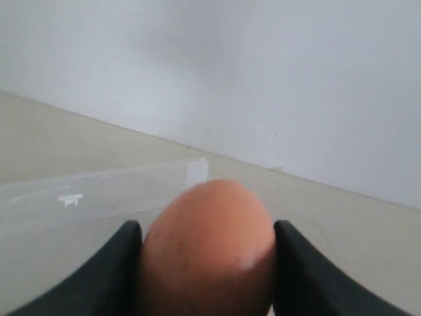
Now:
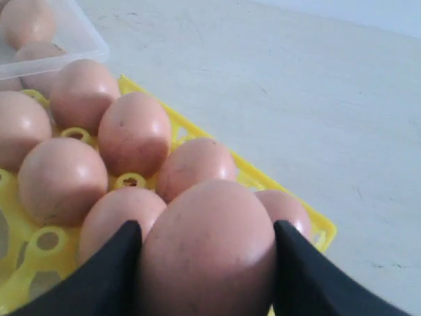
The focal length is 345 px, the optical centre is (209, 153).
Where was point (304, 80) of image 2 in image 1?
out of view
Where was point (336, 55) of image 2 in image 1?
out of view
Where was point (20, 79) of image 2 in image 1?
out of view
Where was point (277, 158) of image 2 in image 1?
out of view
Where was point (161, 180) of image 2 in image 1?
out of view
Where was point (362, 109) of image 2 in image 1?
out of view
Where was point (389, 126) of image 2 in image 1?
out of view
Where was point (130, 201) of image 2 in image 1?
out of view
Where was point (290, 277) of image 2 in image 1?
on the gripper
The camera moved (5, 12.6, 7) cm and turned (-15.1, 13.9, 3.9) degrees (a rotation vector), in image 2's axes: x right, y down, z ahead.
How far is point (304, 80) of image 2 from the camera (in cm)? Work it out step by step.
Match in image 1: out of view, so can't triangulate
Estimated depth ≈ 38.4 cm
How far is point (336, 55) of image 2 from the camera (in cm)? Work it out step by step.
Match in image 1: out of view, so can't triangulate
Estimated depth ≈ 43.8 cm
